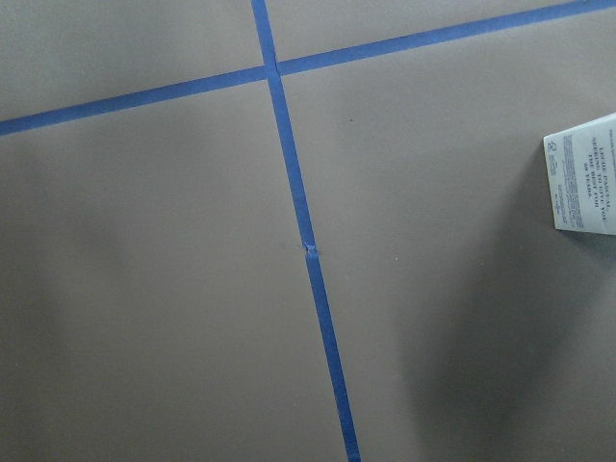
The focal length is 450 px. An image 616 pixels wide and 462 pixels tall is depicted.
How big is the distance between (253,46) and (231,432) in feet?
0.949

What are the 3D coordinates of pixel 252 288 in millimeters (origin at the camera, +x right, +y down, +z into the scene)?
(-42, 41, 336)

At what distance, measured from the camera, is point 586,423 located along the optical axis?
345 millimetres

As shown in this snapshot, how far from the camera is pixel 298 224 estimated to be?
33.3 centimetres

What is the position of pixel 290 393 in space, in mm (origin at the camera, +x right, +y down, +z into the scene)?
(-14, 122, 342)

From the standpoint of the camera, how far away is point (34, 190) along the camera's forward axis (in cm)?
32.9

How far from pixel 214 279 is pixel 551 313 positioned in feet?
0.842

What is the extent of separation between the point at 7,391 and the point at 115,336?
95 millimetres

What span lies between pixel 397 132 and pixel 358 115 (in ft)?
0.104

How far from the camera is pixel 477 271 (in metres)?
0.337

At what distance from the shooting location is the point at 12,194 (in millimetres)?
329

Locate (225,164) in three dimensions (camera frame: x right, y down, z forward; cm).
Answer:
(-6.1, -5.1, 32.9)

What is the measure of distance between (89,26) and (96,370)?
254 mm

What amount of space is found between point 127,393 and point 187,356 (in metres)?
0.054

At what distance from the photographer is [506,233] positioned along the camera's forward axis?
1.099 ft

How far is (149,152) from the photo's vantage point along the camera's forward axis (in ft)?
1.077

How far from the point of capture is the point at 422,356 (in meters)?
0.341

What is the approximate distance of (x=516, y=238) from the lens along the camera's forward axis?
1.100 feet
